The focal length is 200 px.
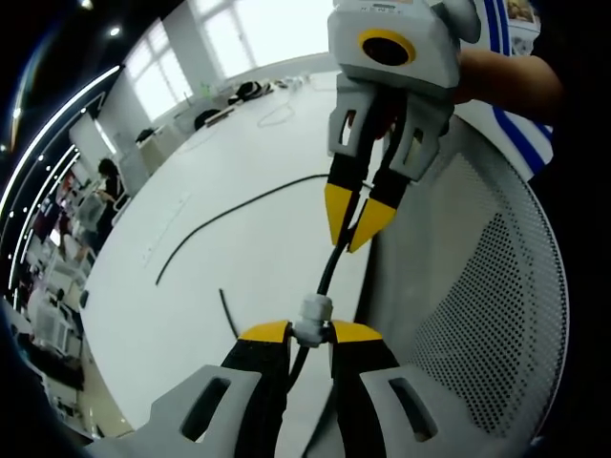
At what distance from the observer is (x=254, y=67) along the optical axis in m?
1.673

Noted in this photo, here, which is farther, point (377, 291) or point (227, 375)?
point (377, 291)

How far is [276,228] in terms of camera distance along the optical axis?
0.400 m

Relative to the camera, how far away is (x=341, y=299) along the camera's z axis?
0.287 m

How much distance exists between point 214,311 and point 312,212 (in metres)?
0.271

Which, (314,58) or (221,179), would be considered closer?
(221,179)

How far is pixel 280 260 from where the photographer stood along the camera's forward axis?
1.163 feet

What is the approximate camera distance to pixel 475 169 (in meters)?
0.139

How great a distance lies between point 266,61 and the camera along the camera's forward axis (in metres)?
1.599

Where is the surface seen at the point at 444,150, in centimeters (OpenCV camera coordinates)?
(16.6, -9.9, 19.2)

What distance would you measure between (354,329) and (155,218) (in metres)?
0.752

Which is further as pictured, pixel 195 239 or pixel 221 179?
pixel 221 179

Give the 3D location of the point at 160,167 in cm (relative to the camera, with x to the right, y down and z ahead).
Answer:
(-85.9, -37.2, 90.1)

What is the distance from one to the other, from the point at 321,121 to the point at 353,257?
1.821 feet

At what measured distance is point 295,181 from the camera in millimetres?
475

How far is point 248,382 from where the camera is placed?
0.051 meters

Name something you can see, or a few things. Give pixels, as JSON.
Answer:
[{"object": "black cable", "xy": [330, 272]}, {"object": "pale grey cable gland", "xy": [313, 317]}]

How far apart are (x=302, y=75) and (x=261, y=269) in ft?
4.875
